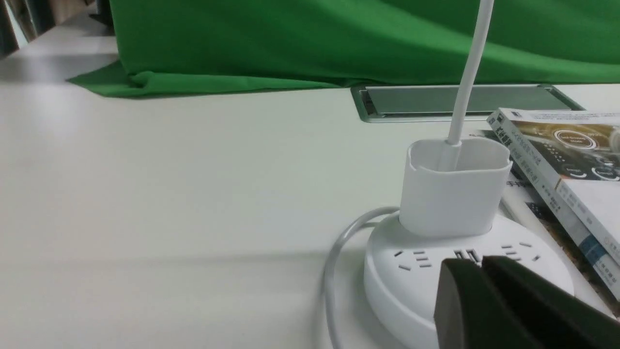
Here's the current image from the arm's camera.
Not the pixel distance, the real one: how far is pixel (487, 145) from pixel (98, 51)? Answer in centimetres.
72.4
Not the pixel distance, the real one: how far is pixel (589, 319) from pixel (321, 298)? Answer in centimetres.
23.9
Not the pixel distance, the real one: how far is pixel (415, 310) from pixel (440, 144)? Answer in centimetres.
11.7
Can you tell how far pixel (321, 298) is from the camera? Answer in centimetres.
31.2
